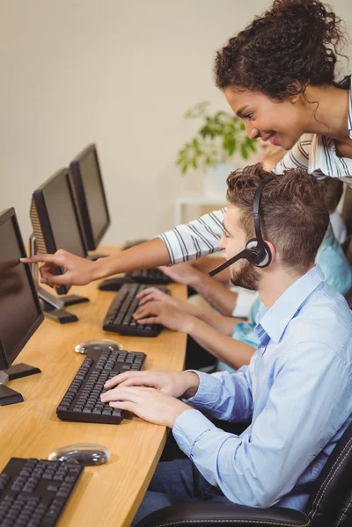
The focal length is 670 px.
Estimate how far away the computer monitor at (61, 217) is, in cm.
207.0
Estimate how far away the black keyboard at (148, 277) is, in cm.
251.6
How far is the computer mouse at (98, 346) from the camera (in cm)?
182.3
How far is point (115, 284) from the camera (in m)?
2.396
